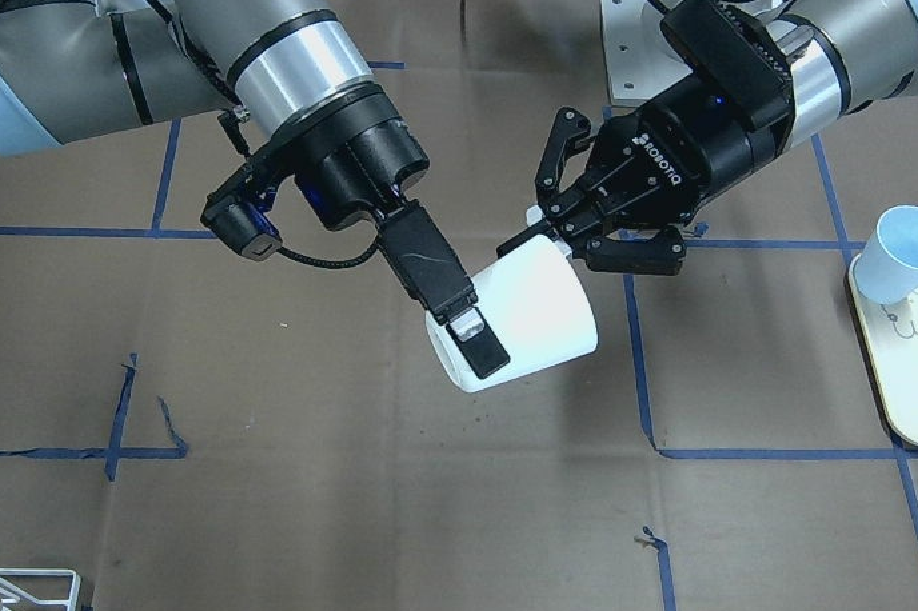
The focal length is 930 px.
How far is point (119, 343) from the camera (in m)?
0.90
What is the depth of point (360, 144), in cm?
52.5
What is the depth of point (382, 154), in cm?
52.7
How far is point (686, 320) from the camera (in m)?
0.94
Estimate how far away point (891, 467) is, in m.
0.87
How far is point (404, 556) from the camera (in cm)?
80.4
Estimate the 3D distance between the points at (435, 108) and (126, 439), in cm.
49.5
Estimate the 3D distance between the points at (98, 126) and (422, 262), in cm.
27.6
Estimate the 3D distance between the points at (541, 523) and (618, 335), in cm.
20.9
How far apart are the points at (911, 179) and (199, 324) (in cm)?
78.9
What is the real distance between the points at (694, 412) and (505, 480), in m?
0.20
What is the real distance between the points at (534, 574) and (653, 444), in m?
0.17
